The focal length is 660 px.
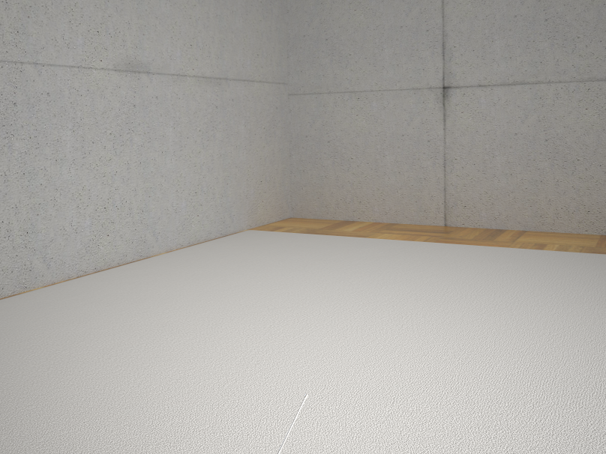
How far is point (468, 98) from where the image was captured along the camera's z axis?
502cm

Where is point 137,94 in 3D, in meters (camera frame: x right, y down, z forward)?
(-1.04, -0.83, 4.10)

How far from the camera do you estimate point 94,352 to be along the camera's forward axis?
2544 millimetres

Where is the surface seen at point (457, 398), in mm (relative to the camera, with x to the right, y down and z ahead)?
(467, 516, 2075)

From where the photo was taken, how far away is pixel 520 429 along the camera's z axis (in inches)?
73.4

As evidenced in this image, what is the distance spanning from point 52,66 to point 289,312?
1.86m

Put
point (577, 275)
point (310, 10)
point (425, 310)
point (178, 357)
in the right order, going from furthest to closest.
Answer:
point (310, 10), point (577, 275), point (425, 310), point (178, 357)

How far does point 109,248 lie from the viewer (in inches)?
157

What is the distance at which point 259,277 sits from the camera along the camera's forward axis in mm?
3681

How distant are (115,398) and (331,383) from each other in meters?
0.68

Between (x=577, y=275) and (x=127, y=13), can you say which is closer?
(x=577, y=275)

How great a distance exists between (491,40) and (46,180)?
130 inches

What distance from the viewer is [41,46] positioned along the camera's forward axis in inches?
135

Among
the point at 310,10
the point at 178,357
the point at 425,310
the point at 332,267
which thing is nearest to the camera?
the point at 178,357

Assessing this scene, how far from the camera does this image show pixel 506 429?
6.12ft

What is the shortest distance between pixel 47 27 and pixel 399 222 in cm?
311

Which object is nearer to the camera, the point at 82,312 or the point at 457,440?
the point at 457,440

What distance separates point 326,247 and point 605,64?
232 cm

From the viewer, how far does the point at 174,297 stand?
130 inches

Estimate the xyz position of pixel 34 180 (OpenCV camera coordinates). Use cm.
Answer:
(-141, -25, 347)

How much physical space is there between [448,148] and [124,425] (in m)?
3.80

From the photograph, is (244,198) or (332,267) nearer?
(332,267)

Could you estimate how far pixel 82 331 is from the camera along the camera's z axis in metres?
2.80
